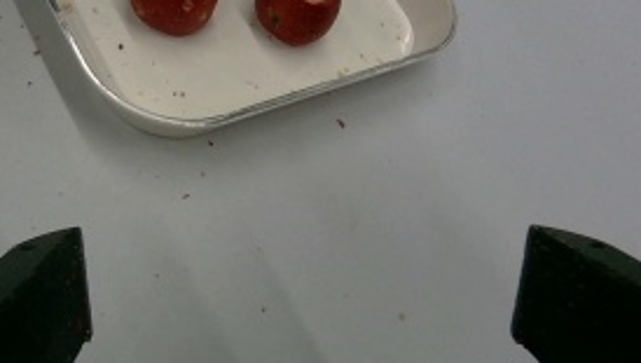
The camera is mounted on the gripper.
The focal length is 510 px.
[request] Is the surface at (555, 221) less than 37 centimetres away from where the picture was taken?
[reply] Yep
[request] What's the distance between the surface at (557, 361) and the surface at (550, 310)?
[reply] That's roughly 0.8 centimetres.
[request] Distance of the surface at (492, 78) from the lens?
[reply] Around 23.6 centimetres.
